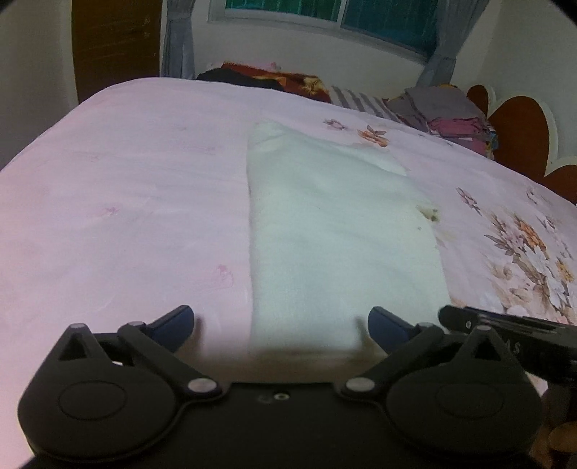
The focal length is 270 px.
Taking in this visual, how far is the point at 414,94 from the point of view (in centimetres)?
144.4

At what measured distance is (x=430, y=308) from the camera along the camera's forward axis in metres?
0.214

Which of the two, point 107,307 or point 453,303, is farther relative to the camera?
point 453,303

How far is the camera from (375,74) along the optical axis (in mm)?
1568

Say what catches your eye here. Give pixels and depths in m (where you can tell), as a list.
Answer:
- cream knitted garment (335, 234)
- heart-shaped headboard (519, 126)
- brown door (115, 47): 1.184 m
- pink flowered bedsheet (126, 198): 0.232 m

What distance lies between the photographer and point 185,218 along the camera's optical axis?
233 mm

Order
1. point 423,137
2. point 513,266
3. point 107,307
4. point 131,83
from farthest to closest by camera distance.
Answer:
point 423,137, point 131,83, point 513,266, point 107,307

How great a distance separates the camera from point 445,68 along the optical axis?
1.371m

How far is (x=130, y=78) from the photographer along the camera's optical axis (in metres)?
1.384

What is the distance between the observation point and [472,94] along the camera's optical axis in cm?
140.5

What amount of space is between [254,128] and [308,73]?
1.621 m

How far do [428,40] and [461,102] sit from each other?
598 millimetres

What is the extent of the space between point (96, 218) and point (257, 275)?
0.539 feet

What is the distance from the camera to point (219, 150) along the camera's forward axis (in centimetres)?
31.4

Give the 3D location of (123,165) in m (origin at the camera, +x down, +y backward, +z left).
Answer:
(-0.095, -0.261, 0.188)

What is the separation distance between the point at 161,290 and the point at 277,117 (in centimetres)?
34.5

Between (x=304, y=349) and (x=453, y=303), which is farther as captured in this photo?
(x=453, y=303)

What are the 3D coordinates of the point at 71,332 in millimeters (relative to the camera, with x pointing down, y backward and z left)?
(33, -74, 81)
